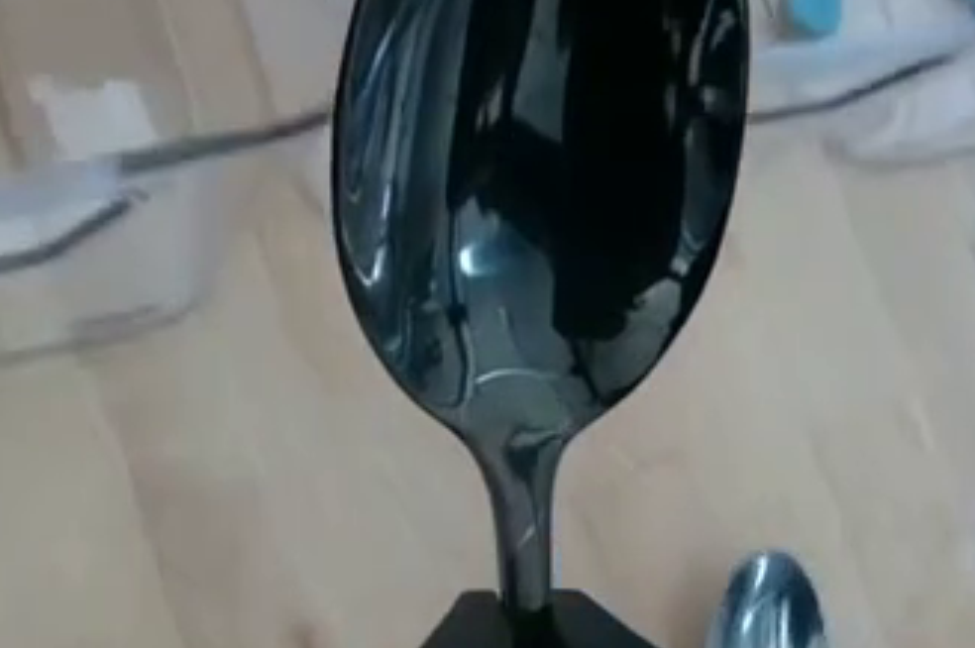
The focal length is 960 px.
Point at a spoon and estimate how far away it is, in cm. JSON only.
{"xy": [548, 40], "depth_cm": 8.8}
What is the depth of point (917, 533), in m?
0.287
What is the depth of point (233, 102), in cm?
23.8
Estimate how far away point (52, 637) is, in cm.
20.3
